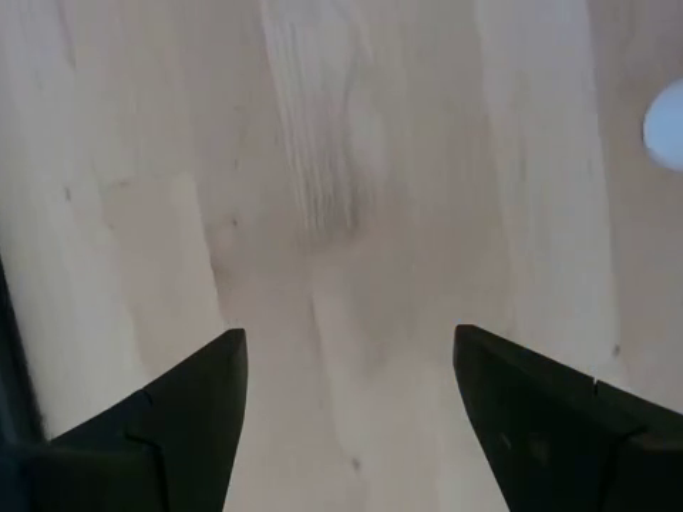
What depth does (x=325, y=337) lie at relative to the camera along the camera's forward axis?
0.763ft

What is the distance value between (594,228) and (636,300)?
0.040 metres

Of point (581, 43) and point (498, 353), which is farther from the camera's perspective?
point (581, 43)

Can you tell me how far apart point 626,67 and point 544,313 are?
116 mm

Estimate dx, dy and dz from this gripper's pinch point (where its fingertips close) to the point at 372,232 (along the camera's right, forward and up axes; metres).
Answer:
(0.013, 0.115, 0.032)

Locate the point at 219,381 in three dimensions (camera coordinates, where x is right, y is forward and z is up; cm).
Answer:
(-2.2, 8.1, -2.3)

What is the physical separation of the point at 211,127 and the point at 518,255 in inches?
6.28

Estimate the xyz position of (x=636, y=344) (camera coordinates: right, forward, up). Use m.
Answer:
(0.140, 0.229, -0.042)

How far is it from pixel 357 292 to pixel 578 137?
0.123 metres

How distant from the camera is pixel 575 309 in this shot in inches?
8.95

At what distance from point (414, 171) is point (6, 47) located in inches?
8.33

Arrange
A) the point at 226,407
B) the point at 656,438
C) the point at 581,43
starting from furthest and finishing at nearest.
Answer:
1. the point at 581,43
2. the point at 226,407
3. the point at 656,438

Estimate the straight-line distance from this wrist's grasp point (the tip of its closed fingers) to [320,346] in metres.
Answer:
0.126

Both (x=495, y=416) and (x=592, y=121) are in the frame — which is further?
(x=592, y=121)

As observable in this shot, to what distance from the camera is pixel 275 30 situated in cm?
21.4

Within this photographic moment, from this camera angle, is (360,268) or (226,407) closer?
(226,407)

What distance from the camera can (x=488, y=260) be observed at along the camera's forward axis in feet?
0.740

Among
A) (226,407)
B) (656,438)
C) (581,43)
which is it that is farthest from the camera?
(581,43)

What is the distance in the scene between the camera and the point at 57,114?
0.724 feet

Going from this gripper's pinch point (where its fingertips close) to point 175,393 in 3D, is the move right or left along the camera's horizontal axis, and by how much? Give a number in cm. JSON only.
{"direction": "left", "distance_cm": 2.8}

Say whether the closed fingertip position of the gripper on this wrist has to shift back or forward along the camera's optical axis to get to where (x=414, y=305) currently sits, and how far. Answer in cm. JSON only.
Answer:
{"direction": "forward", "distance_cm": 11.9}

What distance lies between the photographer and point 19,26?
21.5 cm

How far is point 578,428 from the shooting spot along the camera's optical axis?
6.7cm

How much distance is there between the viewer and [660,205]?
22.1cm

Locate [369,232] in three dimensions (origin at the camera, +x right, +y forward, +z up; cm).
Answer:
(1.3, 22.5, 1.1)

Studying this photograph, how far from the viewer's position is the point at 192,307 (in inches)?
9.14

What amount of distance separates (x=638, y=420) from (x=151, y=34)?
0.238m
